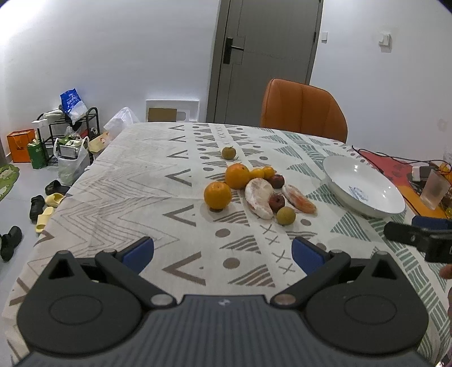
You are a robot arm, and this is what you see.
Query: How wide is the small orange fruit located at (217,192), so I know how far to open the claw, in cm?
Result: Around 3.7 cm.
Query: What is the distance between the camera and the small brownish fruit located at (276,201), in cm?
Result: Around 29.8 cm.
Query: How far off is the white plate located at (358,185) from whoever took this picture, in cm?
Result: Around 39.7 cm.
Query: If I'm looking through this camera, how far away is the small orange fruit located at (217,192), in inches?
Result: Around 10.9 in.
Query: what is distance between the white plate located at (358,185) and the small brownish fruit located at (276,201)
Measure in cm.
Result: Around 24.4 cm.
